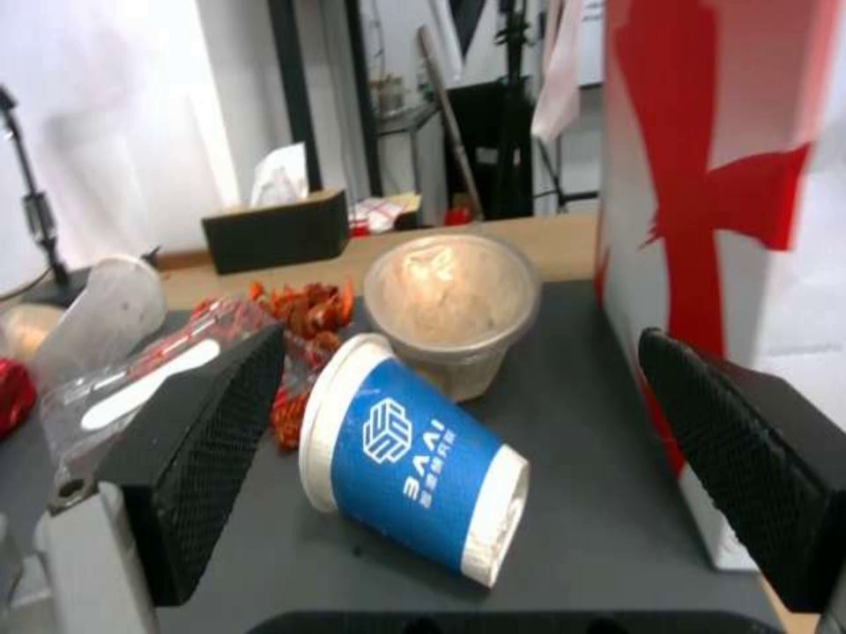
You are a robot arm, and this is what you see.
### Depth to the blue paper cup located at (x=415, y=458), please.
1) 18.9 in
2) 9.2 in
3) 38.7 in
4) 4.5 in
2

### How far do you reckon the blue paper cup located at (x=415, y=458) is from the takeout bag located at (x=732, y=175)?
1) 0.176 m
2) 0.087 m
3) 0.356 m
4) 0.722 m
1

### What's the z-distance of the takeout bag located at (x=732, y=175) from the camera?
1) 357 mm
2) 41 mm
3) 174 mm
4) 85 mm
3

